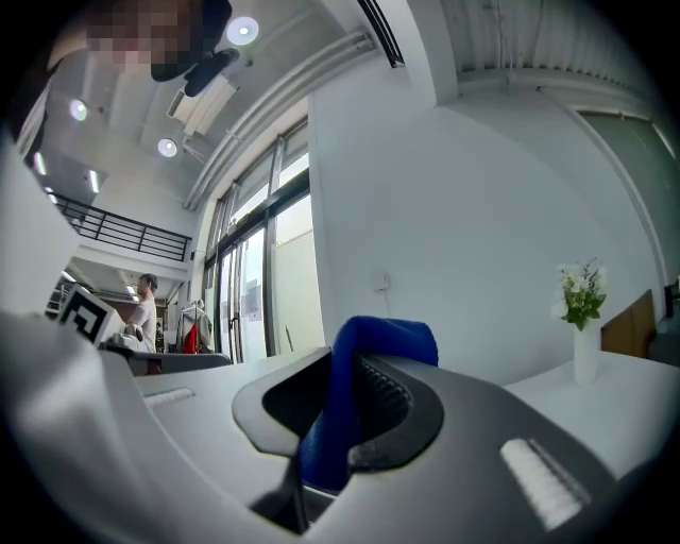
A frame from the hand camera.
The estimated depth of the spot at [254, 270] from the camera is 190.2 centimetres.
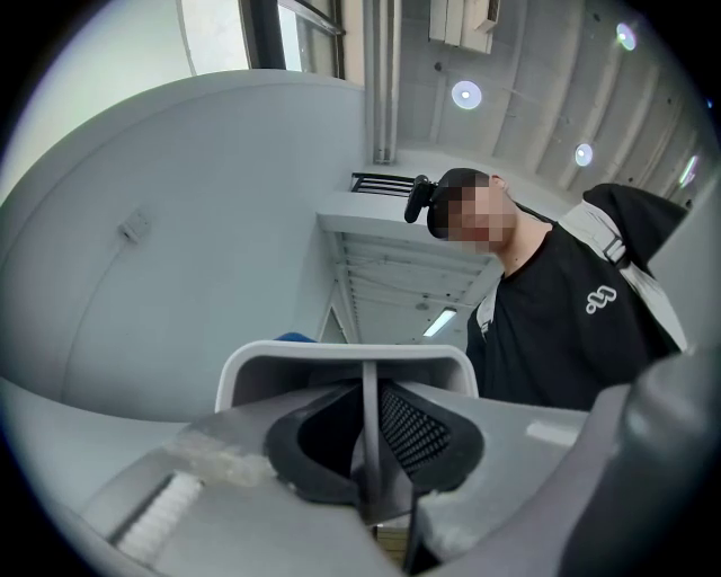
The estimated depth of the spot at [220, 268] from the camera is 62.3 centimetres.
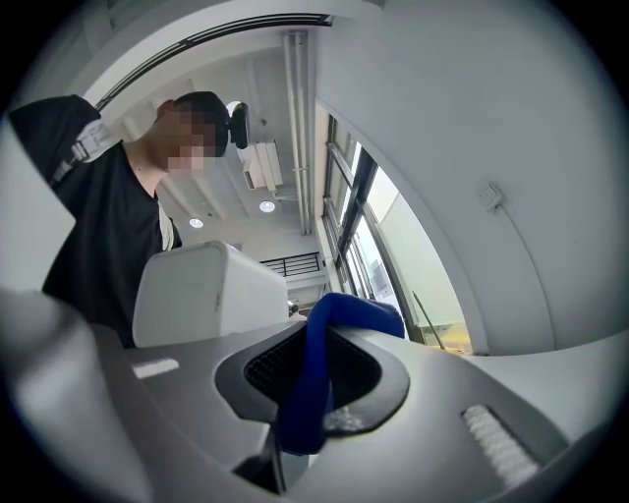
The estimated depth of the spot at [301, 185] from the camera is 437.6 centimetres.
